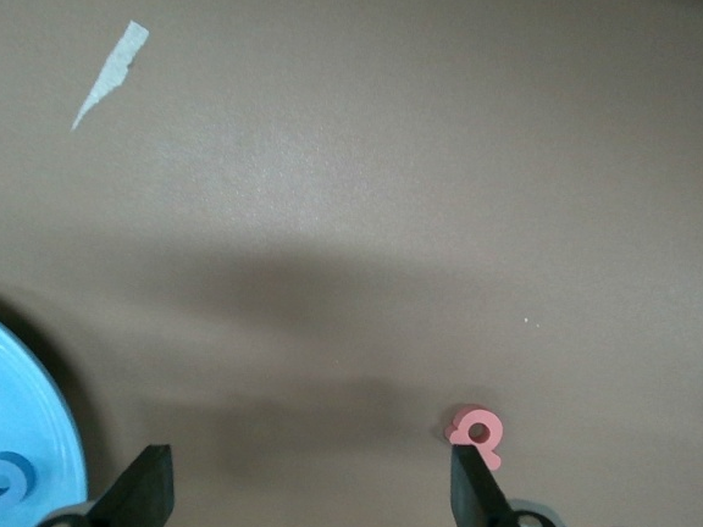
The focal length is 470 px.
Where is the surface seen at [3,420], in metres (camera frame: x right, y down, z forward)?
(-0.159, 0.071, 0.209)

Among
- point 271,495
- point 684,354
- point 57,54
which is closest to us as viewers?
point 57,54

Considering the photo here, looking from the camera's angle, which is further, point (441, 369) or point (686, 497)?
point (686, 497)

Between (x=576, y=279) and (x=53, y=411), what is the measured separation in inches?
10.13

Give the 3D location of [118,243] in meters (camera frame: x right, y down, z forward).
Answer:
(-0.107, -0.009, 0.215)

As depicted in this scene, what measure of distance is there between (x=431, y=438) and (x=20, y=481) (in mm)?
194

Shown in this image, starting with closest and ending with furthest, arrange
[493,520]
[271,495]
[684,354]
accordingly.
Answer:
[493,520], [271,495], [684,354]

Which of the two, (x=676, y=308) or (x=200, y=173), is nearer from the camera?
(x=200, y=173)

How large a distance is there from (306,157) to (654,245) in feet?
0.607

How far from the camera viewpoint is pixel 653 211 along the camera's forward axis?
9.69 inches

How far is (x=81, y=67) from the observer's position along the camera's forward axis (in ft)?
0.681

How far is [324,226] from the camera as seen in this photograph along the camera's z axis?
8.90 inches

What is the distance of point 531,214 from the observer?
23.8 cm

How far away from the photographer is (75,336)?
8.46 inches

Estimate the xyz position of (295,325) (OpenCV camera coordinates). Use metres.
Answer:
(-0.027, 0.030, 0.228)

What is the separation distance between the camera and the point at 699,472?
0.859ft

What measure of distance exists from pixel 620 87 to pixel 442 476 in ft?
0.711

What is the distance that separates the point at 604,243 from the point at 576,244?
1.5 centimetres

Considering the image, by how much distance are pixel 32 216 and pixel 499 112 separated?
223 millimetres

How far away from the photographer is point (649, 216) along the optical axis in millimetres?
246

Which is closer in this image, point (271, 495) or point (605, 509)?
point (271, 495)

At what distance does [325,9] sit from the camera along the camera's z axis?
0.218m

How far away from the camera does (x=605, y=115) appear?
23.9cm
